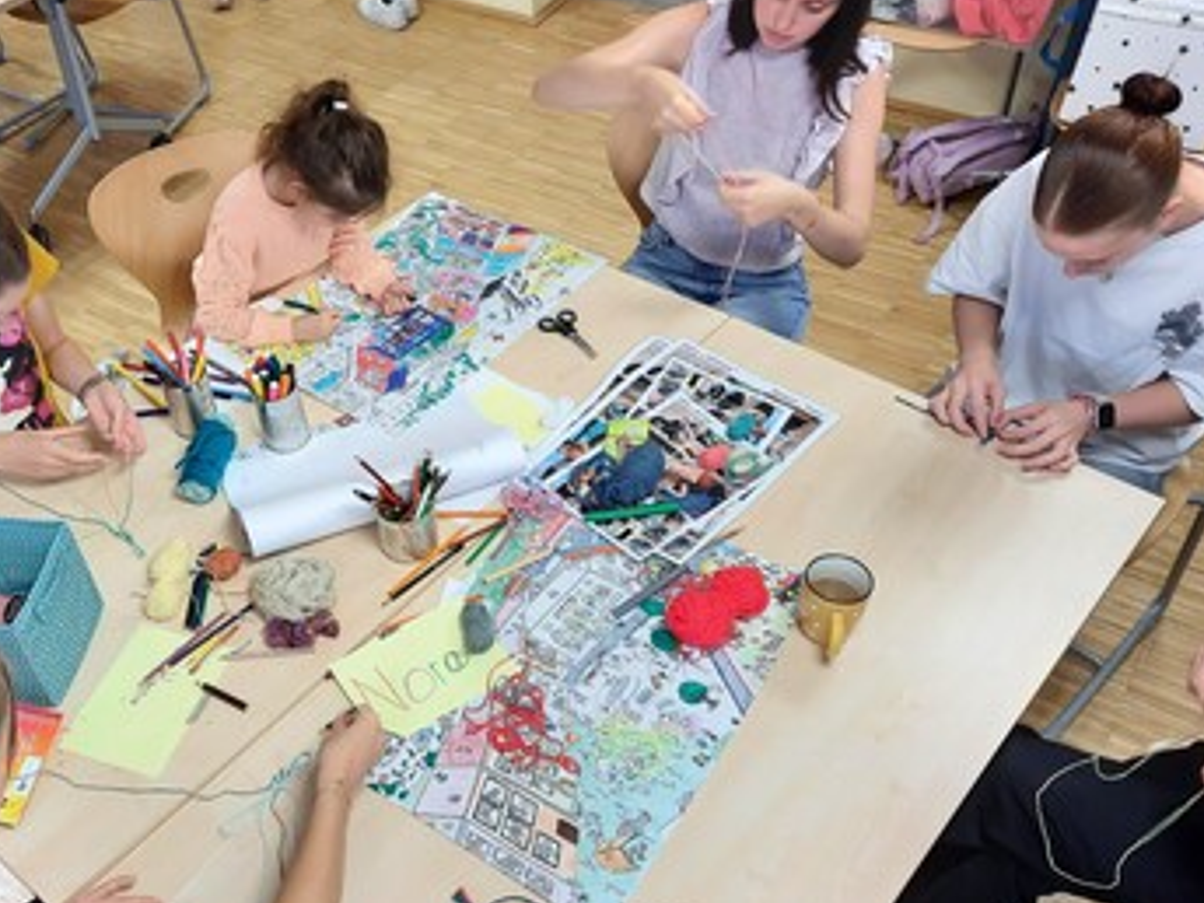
- What's the distance to the cup of colored pencils @ (407,509) from the camera position?
- 1.3 metres
- Taking 0.82 metres as the threshold, is point (127,789) beyond it from the camera?
- yes
- please estimate depth for point (439,631)
- 1.3 metres
- If I'm looking through this camera, how far away is point (204,705)?
- 1.3 metres
- I'd like the distance from the camera to point (61,729).
- 1.2 metres
